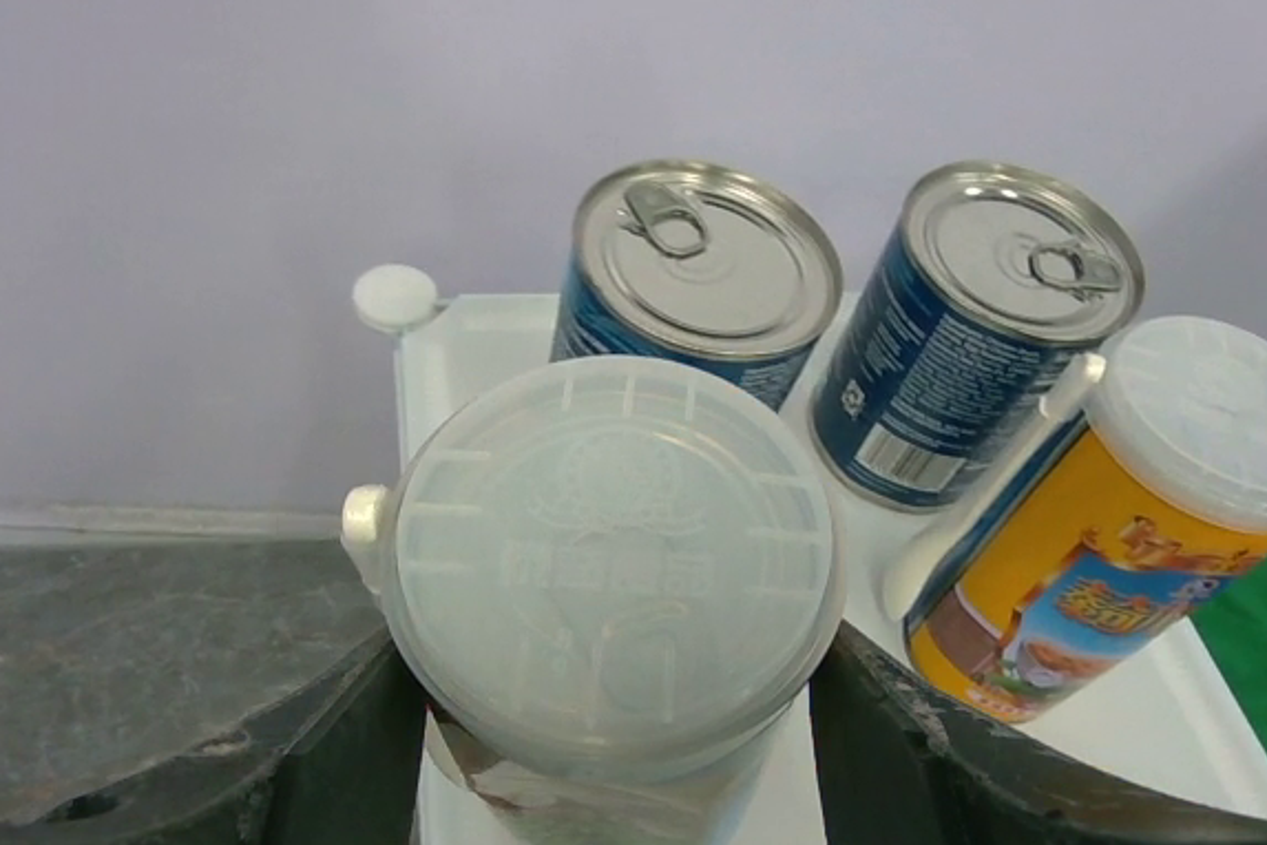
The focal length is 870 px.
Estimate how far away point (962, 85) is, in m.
0.421
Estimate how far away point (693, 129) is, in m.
0.422
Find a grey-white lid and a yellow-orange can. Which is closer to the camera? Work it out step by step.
Grey-white lid: at (1029, 257), depth ~ 29.7 cm
Yellow-orange can: at (1190, 463), depth ~ 20.3 cm
Comparison: 20.3 < 29.7
Closer to the camera: yellow-orange can
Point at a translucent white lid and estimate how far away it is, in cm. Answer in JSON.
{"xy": [1217, 419], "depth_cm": 21.2}
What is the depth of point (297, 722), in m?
0.098
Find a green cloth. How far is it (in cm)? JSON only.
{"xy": [1265, 629], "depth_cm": 66.9}
